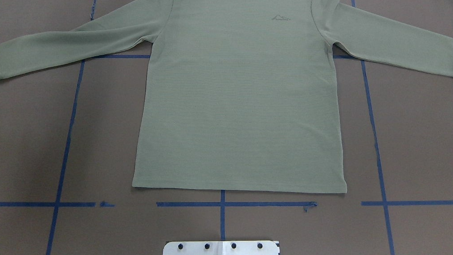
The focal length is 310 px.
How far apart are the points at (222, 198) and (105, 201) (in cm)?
28.5
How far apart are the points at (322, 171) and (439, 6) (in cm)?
65.7
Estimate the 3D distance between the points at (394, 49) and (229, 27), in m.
0.486
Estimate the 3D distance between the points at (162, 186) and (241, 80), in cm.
34.5
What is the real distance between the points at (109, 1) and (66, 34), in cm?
16.7
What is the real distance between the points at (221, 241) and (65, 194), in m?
0.398
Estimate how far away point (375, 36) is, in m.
0.927
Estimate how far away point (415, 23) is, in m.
0.942
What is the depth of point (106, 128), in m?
0.822
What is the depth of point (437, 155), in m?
0.804
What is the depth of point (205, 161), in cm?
79.1
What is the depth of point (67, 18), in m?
0.937
